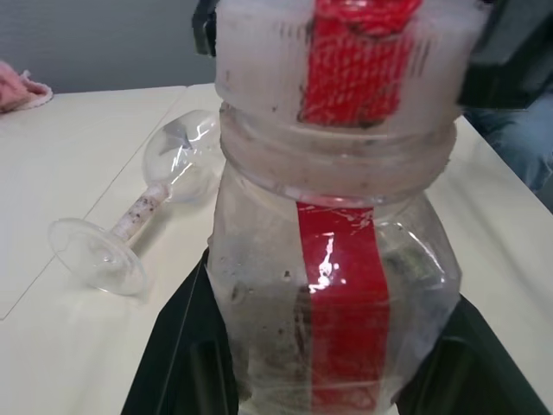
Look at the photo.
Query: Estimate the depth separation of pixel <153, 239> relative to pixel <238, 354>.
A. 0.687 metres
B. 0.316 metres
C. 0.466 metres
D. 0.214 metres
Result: D. 0.214 metres
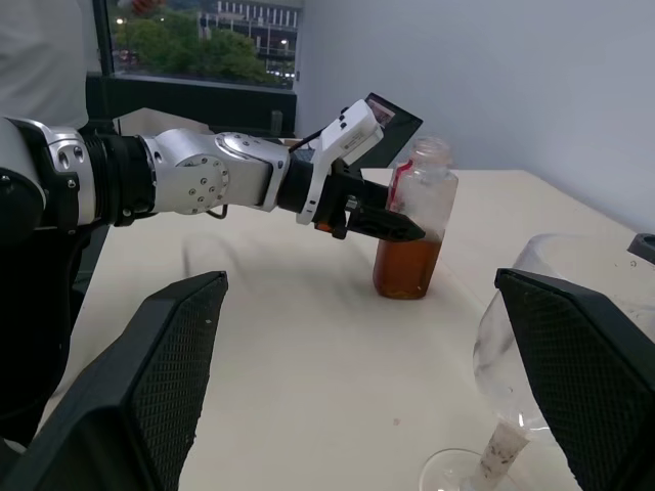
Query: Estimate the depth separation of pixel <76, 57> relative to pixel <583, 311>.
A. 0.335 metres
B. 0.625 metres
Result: B. 0.625 metres
